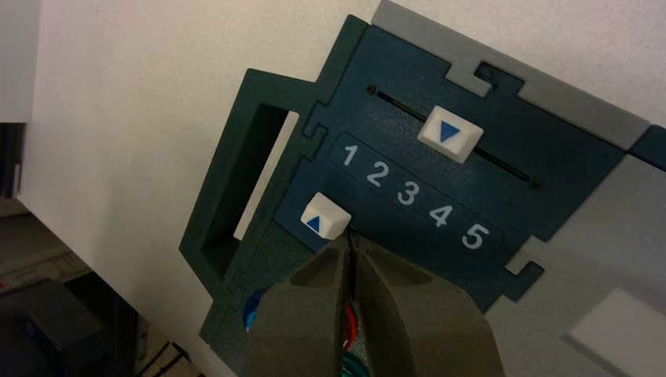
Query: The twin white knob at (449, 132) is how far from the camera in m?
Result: 0.110 m
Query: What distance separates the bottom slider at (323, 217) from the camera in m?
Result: 0.139 m
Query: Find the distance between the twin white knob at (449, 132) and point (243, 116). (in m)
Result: 0.100 m
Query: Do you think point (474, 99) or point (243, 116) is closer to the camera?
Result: Point (474, 99)
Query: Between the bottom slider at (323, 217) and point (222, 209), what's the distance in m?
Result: 0.075 m
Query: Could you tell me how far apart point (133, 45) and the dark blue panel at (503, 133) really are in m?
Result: 0.337 m
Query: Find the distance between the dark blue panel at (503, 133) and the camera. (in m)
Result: 0.117 m
